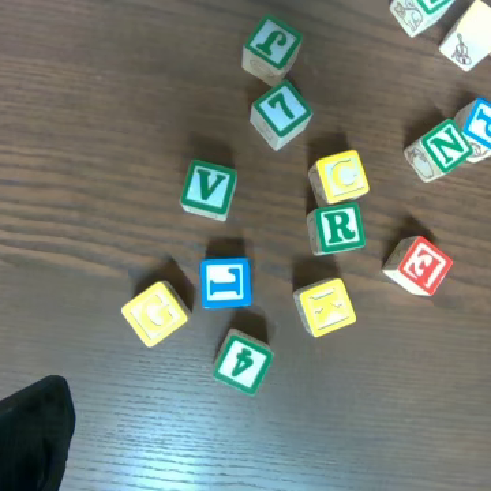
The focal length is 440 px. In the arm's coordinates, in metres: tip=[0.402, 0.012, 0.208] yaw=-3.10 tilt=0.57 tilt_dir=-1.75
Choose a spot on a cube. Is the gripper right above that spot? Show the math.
Cube: at (278, 109)
Going straight down, the gripper lands at: (240, 329)
Gap right in the picture ≈ 0.022 m
Gap up in the picture ≈ 0.142 m
Picture right, in the arm's axes = (cos(yaw), sin(yaw)) = (cos(-3.10), sin(-3.10)) = (-0.999, -0.042)
Picture up, in the arm's axes = (-sin(yaw), cos(yaw)) = (0.042, -0.999)
Move = gap right × picture right + gap up × picture up = 0.022 × (-0.999, -0.042) + 0.142 × (0.042, -0.999) = (-0.016, -0.143) m
Goal = tip + move = (0.402, 0.012) + (-0.016, -0.143) = (0.386, -0.131) m
Length of the move = √((-0.016)² + (-0.143)²) = 0.144 m
Lined up (within 0.02 m)? 0.144 ≥ 0.02, so no
